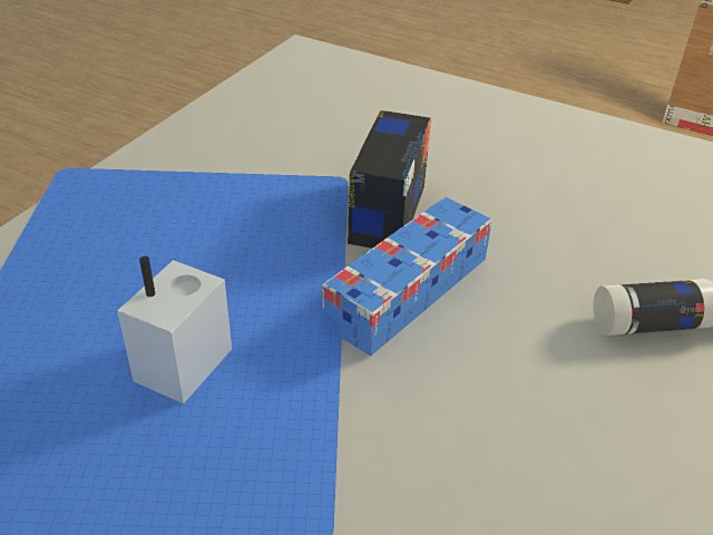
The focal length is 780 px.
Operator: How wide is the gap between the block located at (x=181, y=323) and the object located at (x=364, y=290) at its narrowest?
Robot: 0.080 m
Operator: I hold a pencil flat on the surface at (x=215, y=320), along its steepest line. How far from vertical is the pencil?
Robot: 0°
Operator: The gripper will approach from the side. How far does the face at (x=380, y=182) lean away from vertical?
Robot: 1°
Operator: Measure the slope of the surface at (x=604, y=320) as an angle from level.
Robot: 90°
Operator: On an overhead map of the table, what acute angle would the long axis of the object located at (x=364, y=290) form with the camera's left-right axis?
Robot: 49°
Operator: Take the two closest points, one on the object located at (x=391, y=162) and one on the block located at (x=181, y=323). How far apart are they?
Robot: 0.176 m
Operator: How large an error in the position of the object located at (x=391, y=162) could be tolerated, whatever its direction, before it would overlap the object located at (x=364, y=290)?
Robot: 0.013 m
